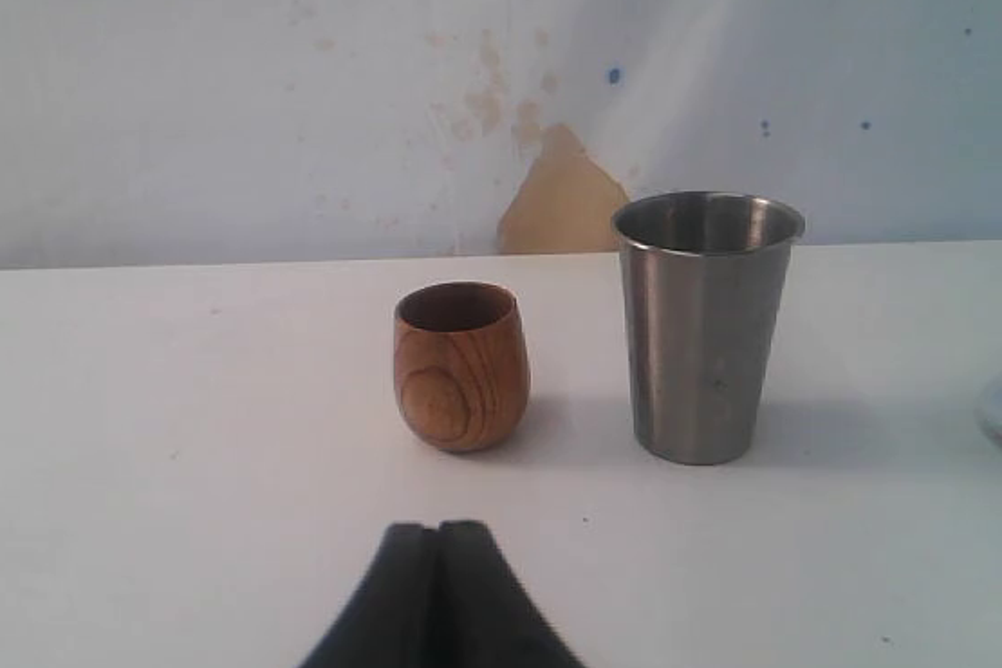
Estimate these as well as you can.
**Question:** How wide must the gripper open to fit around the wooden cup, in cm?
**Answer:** The width across the wooden cup works out to 7.0cm.

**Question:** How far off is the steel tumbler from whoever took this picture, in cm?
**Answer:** Measured from the camera, the steel tumbler is 40.7cm away.

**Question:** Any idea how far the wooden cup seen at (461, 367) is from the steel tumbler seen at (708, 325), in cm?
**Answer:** The distance of the wooden cup from the steel tumbler is about 11.9cm.

